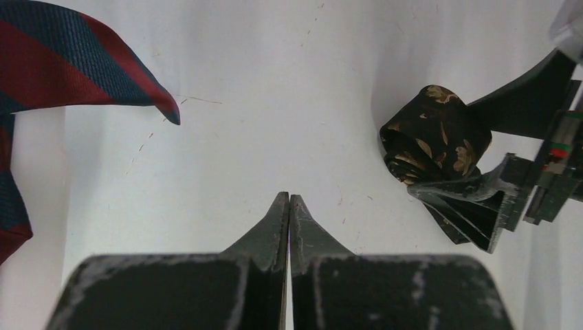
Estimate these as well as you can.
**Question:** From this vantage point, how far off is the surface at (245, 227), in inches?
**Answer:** 9.6 in

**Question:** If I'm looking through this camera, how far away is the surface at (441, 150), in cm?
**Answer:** 24.8 cm

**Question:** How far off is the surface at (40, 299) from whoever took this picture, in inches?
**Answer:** 7.3 in

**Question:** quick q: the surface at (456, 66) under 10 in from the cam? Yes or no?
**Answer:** No

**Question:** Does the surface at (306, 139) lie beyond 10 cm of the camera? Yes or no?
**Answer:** Yes

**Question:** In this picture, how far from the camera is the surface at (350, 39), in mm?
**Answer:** 288 mm

